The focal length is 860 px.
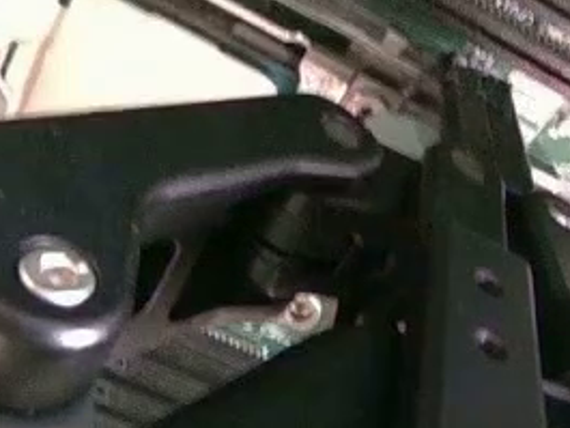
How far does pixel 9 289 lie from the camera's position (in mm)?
73

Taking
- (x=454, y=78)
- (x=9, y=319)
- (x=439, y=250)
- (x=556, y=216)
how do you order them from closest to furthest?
(x=9, y=319) → (x=439, y=250) → (x=556, y=216) → (x=454, y=78)

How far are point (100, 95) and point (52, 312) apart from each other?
88 millimetres

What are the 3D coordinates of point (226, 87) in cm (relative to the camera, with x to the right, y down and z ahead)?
(-1.0, -2.3, 15.3)

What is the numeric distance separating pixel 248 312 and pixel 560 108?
0.078 metres

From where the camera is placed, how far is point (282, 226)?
0.111 m

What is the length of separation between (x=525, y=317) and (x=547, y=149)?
7.8cm

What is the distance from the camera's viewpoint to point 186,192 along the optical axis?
9.5 centimetres

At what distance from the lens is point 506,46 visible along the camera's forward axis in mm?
147

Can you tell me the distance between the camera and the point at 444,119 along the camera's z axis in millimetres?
142

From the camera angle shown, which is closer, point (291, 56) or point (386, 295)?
point (386, 295)

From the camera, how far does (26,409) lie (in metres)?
0.077

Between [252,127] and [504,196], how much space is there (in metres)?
0.040

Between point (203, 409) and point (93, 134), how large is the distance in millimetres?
35

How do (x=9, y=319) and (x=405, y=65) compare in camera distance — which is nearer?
(x=9, y=319)

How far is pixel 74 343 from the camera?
2.86 inches

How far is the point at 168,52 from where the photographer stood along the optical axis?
0.149m

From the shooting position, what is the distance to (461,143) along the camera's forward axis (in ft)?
0.430

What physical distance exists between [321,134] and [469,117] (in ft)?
0.123

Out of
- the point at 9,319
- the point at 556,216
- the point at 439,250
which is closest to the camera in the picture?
the point at 9,319

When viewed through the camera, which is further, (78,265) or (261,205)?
(261,205)

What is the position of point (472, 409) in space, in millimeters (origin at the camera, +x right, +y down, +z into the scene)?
(17, 17, 75)

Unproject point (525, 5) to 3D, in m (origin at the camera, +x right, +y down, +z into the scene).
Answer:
(0.042, -0.036, 0.142)
